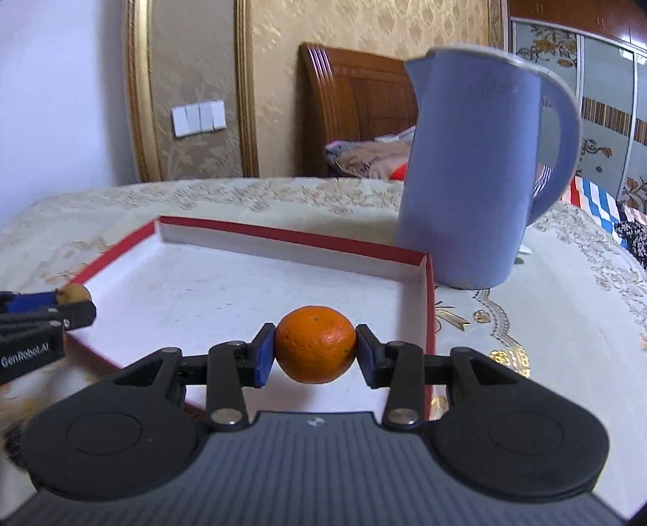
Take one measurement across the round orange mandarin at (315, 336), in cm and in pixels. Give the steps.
Physical size ≈ 3.7 cm
Opposite edges: (313, 384), (317, 305)
Size in pixels = sqrt((317 - 313)^2 + (384 - 305)^2) = 79 px
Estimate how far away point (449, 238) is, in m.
0.275
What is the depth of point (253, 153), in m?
1.020
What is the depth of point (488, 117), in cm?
21.2
